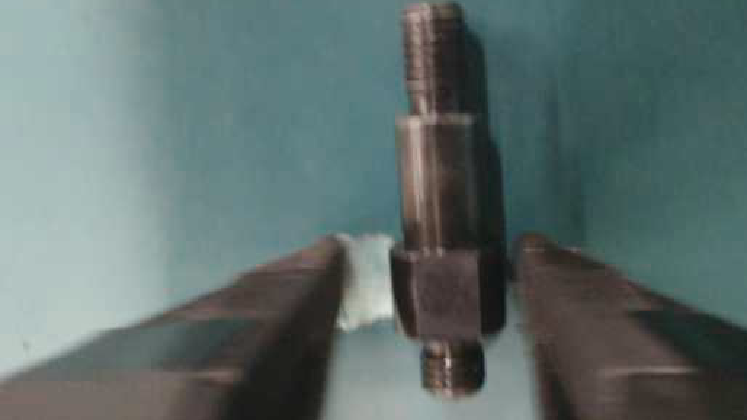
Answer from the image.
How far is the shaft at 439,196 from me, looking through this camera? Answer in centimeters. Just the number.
16.8
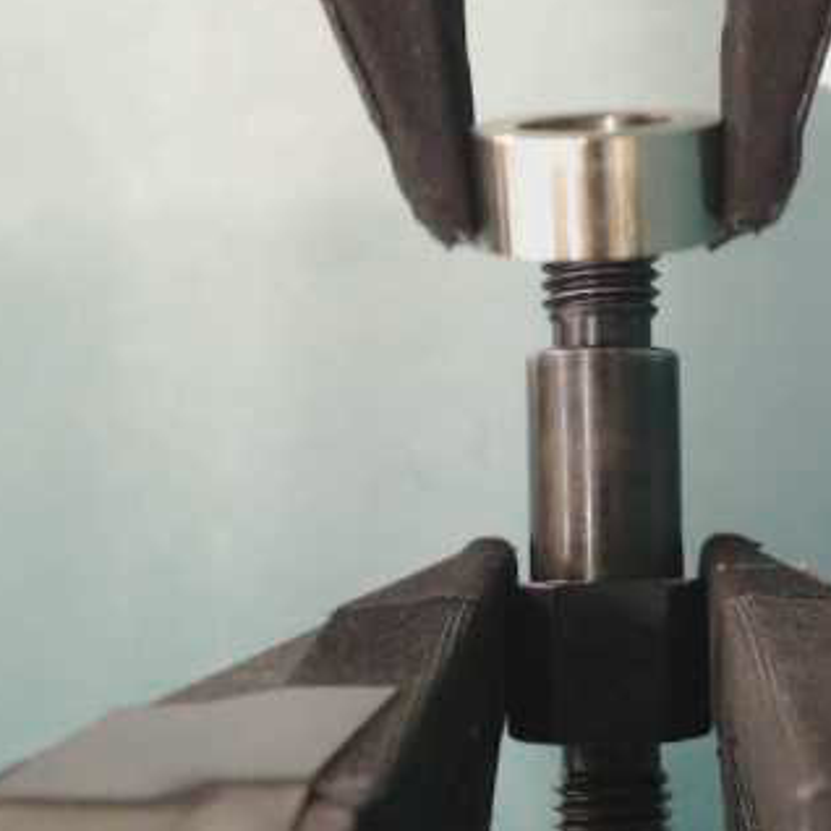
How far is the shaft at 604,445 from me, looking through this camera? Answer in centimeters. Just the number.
15.6
